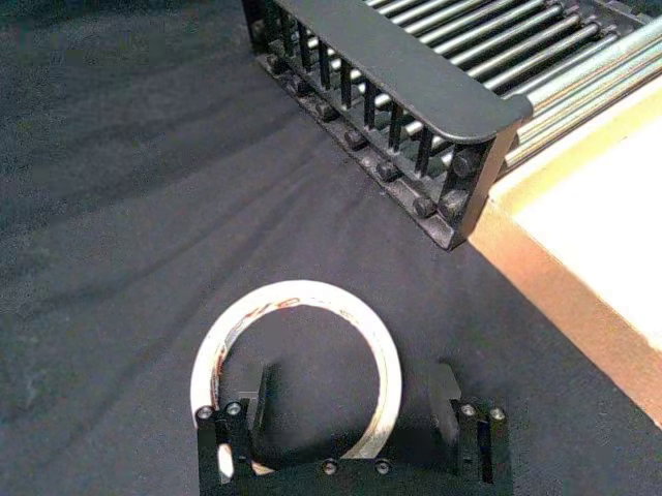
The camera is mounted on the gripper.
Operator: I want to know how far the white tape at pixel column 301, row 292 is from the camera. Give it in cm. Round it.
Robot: 20
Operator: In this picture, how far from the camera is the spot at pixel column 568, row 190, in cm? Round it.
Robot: 23
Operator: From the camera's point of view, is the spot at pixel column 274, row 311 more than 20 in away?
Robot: No
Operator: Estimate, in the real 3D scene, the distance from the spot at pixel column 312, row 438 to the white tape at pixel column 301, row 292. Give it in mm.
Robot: 66
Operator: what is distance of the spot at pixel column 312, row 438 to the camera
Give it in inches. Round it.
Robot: 7
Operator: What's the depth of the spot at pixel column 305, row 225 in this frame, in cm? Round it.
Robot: 23
